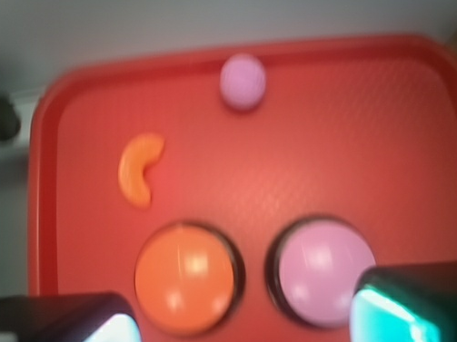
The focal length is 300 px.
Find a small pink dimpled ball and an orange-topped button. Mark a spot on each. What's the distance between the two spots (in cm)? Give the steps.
Small pink dimpled ball: at (243, 78), depth ≈ 24.7 cm
Orange-topped button: at (186, 271), depth ≈ 22.5 cm
Difference across the image ≈ 16.1 cm
Depth difference = 24.7 − 22.5 = 2.2 cm
Distance = √(difference across the image² + depth difference²) = √(16.1² + 2.2²) = 16.2 cm
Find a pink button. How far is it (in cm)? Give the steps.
Position in the image: (323, 256)
Edges: (297, 316), (340, 223)
Apparent size = √((340 − 297)² + (316 − 223)²) = 102 px
True size ≈ 7.9 cm
Distance from the camera = focal length × true size ÷ apparent size = 300 × 7.9 ÷ 102 = 23.2 cm
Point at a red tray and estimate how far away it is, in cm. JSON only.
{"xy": [366, 133], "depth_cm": 26.9}
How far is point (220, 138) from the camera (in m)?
0.267
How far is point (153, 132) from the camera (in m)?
0.267
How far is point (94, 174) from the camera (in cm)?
26.0
